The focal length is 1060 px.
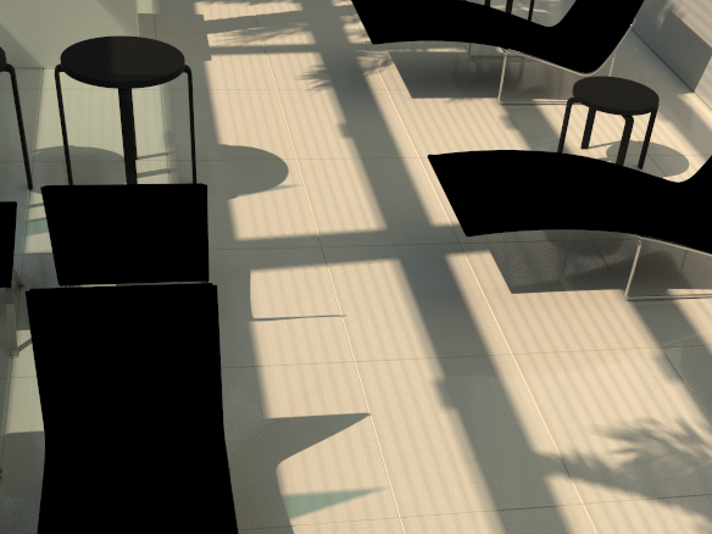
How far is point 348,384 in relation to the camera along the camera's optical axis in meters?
5.16

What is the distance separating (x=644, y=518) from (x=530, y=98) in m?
4.58

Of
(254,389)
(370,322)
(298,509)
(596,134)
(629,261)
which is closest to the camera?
(298,509)

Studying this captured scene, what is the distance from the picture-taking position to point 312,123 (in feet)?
25.4

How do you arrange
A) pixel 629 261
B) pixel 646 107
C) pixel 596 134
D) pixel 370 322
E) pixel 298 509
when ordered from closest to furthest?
1. pixel 298 509
2. pixel 370 322
3. pixel 629 261
4. pixel 646 107
5. pixel 596 134

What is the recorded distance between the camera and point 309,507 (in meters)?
4.39

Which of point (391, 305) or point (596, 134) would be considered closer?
point (391, 305)

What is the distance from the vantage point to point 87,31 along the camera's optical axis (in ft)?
26.8

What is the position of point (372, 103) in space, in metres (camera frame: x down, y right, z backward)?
(-1.15, 0.12, -8.12)

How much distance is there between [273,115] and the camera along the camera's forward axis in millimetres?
7815

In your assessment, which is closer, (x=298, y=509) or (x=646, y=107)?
(x=298, y=509)

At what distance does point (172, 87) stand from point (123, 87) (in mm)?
2022

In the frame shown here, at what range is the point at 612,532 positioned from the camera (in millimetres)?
4369

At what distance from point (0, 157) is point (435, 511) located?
3.98m

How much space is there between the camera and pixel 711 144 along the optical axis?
26.0 ft

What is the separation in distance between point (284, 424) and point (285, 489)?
45 cm

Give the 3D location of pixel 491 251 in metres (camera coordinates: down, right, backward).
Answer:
(-0.08, 0.80, -6.37)

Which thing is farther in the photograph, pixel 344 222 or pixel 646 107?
pixel 646 107

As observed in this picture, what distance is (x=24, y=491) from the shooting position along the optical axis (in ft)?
14.3

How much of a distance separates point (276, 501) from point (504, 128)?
4.22 meters

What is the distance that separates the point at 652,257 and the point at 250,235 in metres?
2.38

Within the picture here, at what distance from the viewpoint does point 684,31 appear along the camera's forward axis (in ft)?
29.7

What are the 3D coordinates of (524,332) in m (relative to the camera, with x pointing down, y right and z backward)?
(0.34, 0.89, -5.66)
